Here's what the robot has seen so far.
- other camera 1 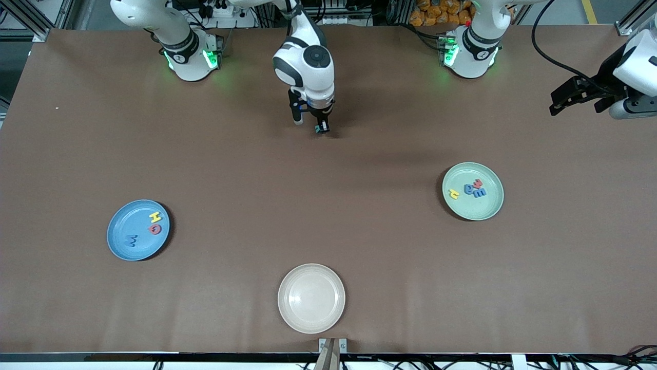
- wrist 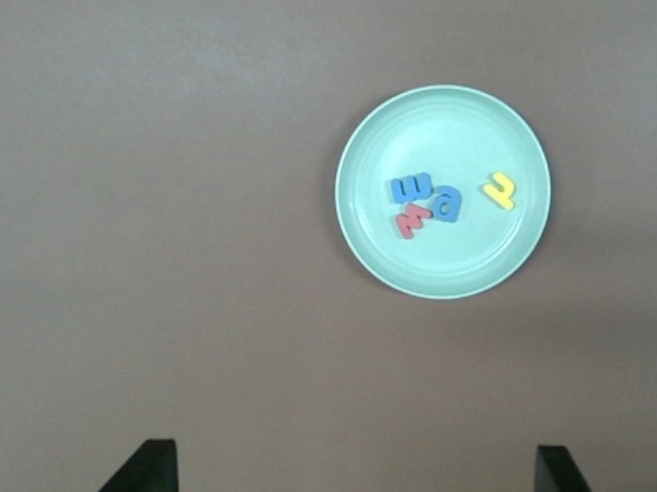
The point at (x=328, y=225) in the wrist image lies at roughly 59.9 cm from the camera.
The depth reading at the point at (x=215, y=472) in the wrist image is 66.3 cm.
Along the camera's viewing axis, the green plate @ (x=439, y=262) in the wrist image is 58.5 cm out.
